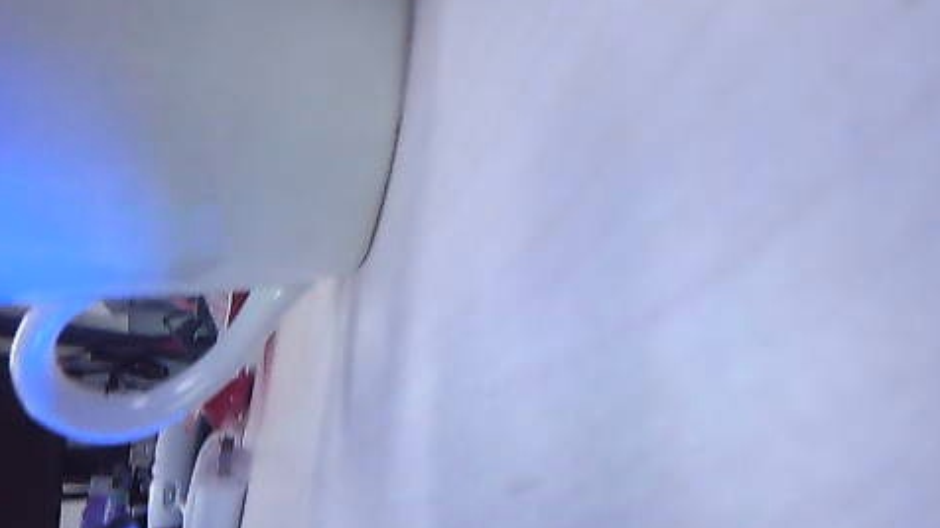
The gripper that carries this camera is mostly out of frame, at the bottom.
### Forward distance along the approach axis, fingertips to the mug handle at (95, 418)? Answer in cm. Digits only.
8.4

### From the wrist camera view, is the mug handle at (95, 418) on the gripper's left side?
yes

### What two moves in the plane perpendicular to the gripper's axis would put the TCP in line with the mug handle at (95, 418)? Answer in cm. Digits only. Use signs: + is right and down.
[-10.1, 7.7]

